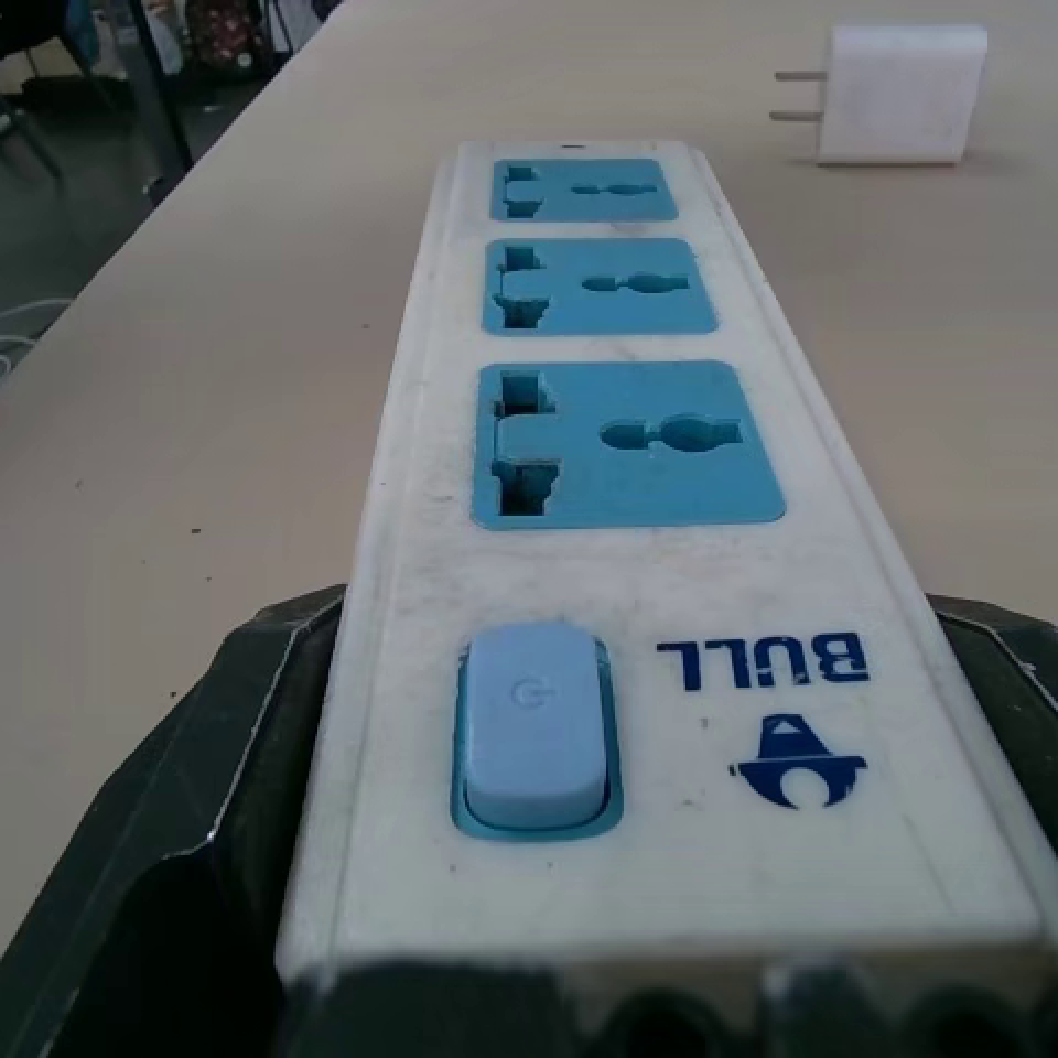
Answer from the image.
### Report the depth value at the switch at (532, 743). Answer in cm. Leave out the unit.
6.4

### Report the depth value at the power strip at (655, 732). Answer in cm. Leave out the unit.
6.8

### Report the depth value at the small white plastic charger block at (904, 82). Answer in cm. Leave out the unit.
25.4

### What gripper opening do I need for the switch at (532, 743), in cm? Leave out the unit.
1.1

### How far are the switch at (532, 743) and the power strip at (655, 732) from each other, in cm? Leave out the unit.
1.0

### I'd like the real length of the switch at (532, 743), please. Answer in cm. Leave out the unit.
1.6

